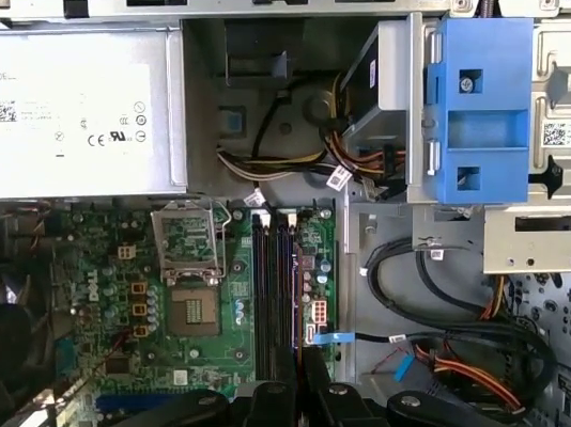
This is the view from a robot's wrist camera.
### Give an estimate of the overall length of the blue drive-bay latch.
The longest measurement of the blue drive-bay latch is around 81 mm.

